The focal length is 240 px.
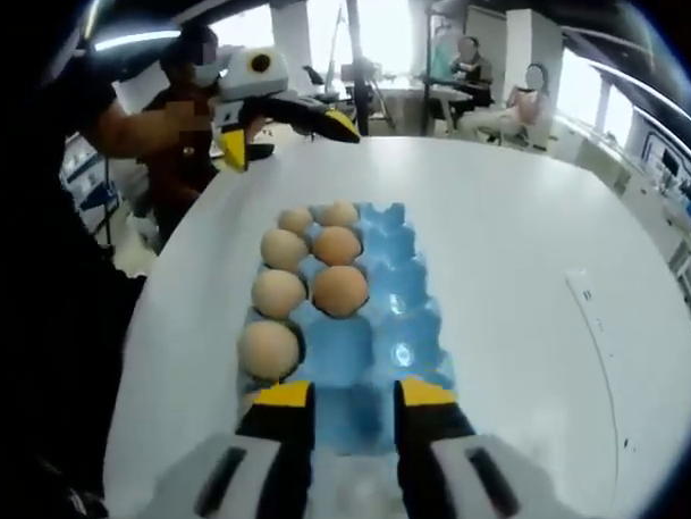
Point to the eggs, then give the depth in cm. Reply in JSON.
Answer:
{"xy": [337, 290], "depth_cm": 16.2}

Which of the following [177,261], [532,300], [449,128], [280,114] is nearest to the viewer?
[532,300]

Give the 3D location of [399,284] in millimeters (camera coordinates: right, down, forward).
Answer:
(45, 21, 193)

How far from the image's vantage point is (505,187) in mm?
344

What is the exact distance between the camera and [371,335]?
0.154m

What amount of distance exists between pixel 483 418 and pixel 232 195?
1.520ft

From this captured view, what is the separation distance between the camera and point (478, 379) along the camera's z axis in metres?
0.148

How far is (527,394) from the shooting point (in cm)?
12.9

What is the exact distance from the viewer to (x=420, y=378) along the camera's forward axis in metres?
0.136

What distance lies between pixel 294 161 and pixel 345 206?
0.285m

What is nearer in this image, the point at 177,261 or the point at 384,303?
the point at 384,303

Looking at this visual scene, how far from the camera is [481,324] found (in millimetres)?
182

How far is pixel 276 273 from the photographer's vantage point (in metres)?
0.174

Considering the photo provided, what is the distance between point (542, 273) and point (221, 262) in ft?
1.264

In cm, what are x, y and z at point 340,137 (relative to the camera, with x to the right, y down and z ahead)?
(-0.5, -11.6, 20.7)

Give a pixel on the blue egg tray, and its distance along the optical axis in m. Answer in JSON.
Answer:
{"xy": [386, 319], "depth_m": 0.162}

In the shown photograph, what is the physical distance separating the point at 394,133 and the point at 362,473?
2712 mm

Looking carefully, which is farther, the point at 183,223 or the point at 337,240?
the point at 183,223

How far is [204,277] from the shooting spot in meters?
0.245
